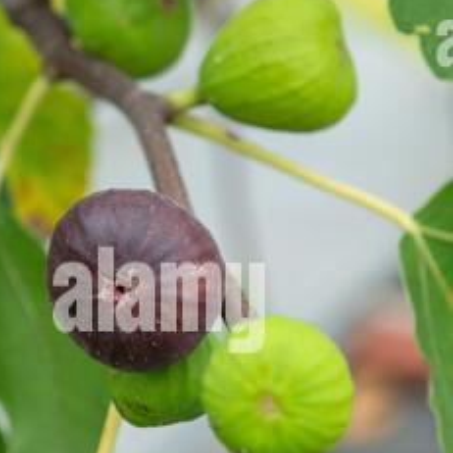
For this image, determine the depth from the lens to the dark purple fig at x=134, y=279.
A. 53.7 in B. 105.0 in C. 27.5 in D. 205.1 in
C
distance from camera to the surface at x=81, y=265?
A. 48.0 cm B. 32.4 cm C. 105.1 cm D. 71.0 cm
D
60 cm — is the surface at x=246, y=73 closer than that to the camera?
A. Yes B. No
B
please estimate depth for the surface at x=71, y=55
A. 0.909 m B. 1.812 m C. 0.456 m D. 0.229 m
A
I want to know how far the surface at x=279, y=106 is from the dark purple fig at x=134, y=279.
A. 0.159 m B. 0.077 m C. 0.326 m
A
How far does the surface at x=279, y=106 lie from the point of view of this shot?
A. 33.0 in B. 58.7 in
A
